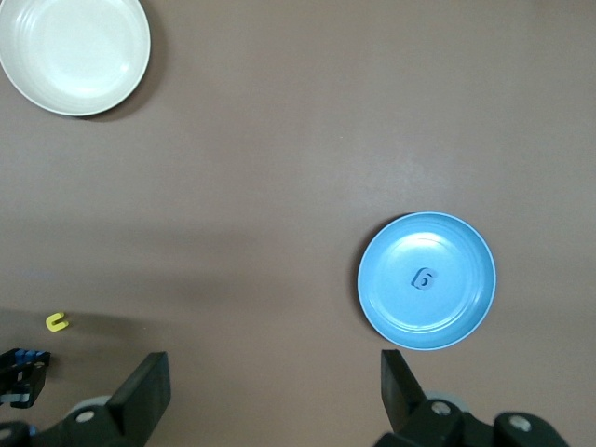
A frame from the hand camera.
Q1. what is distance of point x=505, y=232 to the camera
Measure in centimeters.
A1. 52.9 centimeters

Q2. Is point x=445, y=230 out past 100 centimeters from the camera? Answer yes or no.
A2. no

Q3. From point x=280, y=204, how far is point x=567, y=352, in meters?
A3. 0.488 meters

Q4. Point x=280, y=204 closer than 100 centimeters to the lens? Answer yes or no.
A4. yes

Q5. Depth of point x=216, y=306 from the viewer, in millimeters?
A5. 522 millimeters

